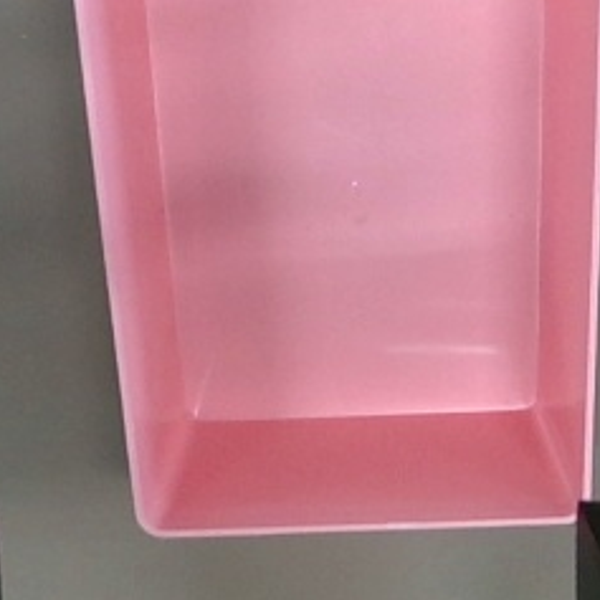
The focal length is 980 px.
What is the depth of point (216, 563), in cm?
63.8
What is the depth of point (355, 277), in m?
0.582
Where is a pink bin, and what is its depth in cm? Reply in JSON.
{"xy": [350, 102], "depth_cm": 55.2}
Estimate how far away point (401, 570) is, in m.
0.640
